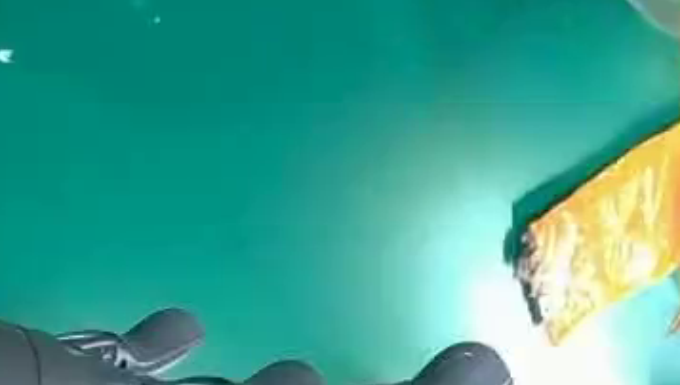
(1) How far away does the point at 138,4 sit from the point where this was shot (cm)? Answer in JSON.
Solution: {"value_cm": 23.9}
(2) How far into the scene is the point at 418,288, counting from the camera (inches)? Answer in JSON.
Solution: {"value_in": 16.0}
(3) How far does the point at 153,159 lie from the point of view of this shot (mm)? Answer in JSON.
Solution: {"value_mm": 279}
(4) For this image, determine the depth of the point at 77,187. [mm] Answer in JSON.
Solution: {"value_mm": 271}
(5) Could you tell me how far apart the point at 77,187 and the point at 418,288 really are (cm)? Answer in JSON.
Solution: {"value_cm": 19.0}
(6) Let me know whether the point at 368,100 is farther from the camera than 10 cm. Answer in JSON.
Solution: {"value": true}
